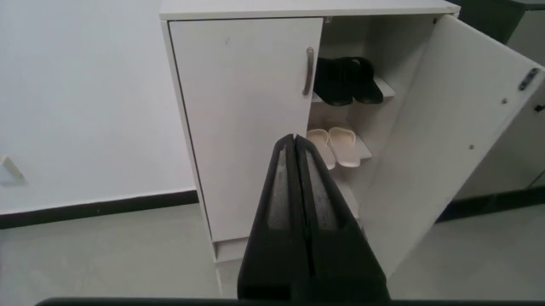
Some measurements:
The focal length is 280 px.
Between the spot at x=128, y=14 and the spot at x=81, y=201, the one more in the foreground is the spot at x=128, y=14.
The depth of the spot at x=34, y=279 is 781 millimeters.
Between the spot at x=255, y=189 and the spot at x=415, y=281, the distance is 604 millimeters.
